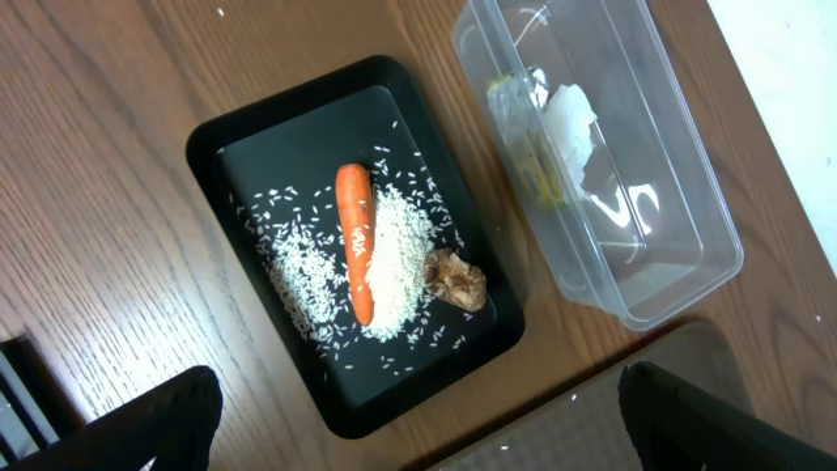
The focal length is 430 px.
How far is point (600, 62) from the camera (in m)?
0.405
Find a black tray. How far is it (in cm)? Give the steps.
Location: (277, 145)
Opposite edges: (286, 91), (436, 392)
Span in pixels = √((436 − 286)² + (392 − 91)²) = 336 px
Real span ≈ 28.5 cm
Depth = focal length × real span / span in pixels = 430 × 28.5 / 336 = 36.5 cm
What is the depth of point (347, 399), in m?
0.370
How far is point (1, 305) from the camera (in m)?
0.315
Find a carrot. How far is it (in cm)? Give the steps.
Location: (353, 189)
Opposite edges: (349, 165), (372, 314)
Span in pixels = √((372 − 349)² + (314 − 165)²) = 151 px
Real span ≈ 12.8 cm
Depth = focal length × real span / span in pixels = 430 × 12.8 / 151 = 36.5 cm
